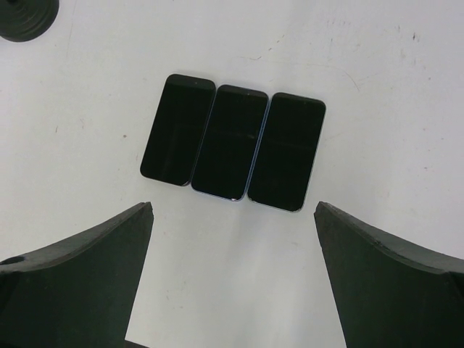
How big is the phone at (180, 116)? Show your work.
Real span: about 14.7 cm
Edge pixels: (163, 181), (192, 77)
Apparent span = sqrt((192 - 163)^2 + (181 - 77)^2) = 108 px
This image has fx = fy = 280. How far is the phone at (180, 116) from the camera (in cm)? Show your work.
Distance from the camera = focal length * real span / apparent span = 280 * 14.7 / 108 = 38.1 cm
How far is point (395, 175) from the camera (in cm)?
34.5
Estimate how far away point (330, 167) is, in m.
0.35
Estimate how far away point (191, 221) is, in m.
0.36
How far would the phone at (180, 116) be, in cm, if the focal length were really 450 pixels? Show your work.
Distance from the camera = focal length * real span / apparent span = 450 * 14.7 / 108 = 61.2 cm
